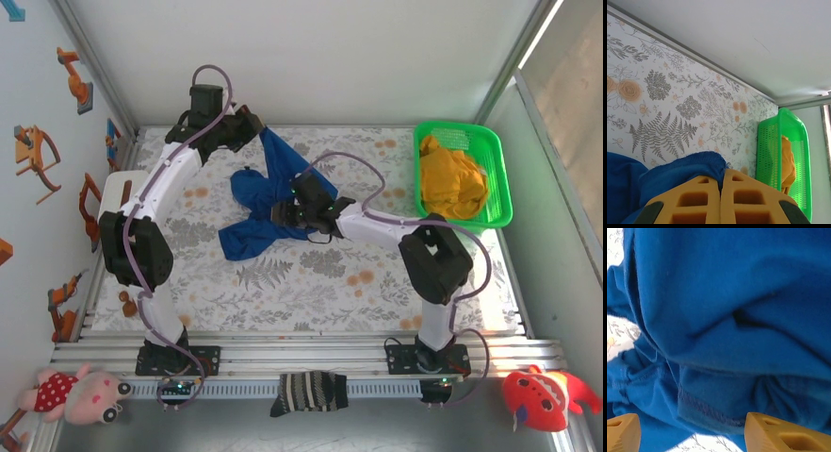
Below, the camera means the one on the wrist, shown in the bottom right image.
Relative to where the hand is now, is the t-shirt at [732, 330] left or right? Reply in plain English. With the gripper as reference, the t-shirt at [732, 330] sits to the right.
